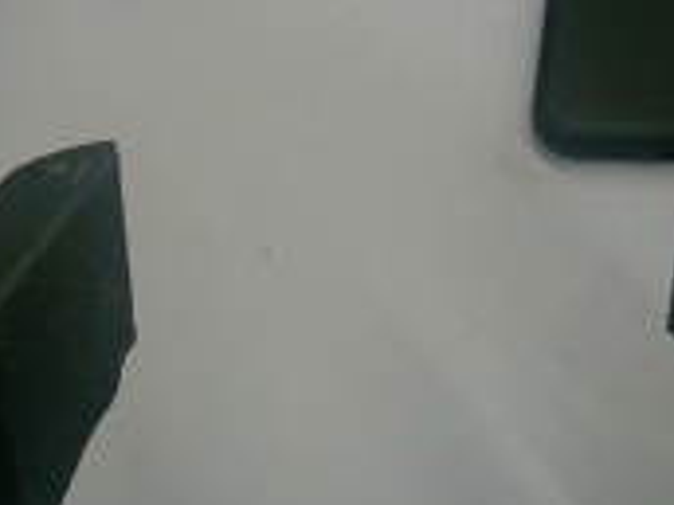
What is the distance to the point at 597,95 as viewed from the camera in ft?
0.712

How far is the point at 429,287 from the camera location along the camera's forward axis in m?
0.213

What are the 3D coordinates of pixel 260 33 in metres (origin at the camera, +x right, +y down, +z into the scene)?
(-0.025, -0.071, 0.272)

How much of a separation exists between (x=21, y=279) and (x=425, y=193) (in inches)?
6.35

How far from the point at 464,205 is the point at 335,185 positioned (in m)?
0.037

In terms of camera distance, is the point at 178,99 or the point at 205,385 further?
the point at 178,99

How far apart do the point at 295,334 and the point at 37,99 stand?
0.442ft

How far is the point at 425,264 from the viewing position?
0.217 meters

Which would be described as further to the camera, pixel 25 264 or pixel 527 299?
pixel 527 299

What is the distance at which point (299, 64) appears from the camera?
0.858 feet

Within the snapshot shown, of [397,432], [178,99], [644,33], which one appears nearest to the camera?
[397,432]

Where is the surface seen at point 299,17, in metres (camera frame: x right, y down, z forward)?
(-0.012, -0.076, 0.272)

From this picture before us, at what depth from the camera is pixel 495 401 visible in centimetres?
19.5

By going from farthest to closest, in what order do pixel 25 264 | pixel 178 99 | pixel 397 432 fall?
pixel 178 99, pixel 397 432, pixel 25 264

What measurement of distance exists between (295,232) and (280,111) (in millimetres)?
44

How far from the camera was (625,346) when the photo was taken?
0.634 ft

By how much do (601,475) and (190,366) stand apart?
103 mm

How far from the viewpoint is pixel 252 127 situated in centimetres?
25.5

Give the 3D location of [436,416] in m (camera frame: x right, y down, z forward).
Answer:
(0.023, 0.038, 0.197)

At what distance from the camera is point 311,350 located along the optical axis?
21.4 centimetres

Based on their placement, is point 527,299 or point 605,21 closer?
point 527,299

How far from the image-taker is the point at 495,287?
209 millimetres

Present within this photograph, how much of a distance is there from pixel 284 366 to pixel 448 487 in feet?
0.167
